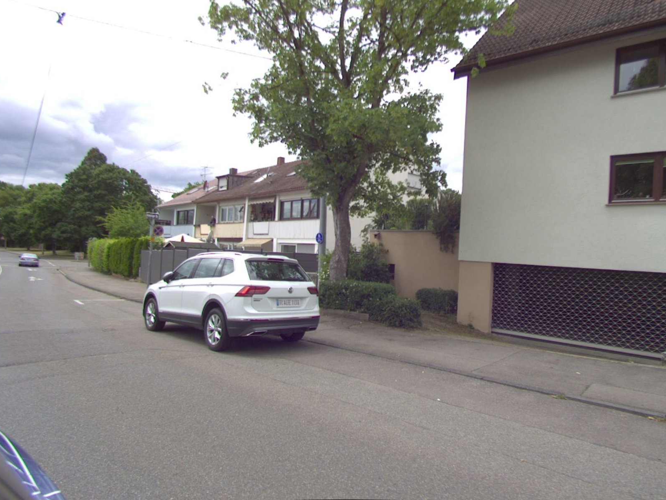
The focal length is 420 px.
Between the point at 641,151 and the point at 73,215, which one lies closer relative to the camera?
the point at 641,151

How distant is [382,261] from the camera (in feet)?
50.4

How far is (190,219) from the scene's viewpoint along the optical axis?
126 feet

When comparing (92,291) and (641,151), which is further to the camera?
(92,291)

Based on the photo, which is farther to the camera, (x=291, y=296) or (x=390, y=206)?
(x=390, y=206)

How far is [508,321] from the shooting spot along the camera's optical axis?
14.0 metres

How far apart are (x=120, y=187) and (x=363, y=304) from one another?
77.0 metres

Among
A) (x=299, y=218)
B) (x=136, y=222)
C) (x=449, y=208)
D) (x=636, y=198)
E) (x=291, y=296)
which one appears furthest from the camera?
(x=136, y=222)

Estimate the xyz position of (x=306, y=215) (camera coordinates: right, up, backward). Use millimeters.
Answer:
(-1542, 1982, -24628)

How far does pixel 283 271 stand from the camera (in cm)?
803

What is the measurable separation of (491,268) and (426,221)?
151 inches

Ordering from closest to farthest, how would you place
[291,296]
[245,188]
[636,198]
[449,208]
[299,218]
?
[291,296], [636,198], [449,208], [299,218], [245,188]

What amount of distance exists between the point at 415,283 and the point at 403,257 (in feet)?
3.53

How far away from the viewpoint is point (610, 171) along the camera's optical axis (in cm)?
1041

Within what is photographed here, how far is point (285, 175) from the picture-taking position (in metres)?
29.2

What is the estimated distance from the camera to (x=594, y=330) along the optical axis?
12.8 meters

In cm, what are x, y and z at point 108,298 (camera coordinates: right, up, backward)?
(-740, -156, -1399)

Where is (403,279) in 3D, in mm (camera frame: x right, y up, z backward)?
(2688, -1105, -15746)

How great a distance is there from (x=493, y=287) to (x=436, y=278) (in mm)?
2578

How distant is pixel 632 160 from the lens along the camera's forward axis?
12599mm

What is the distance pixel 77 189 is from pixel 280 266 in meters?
80.1

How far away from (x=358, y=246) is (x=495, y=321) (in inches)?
519

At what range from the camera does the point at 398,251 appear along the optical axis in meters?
15.9
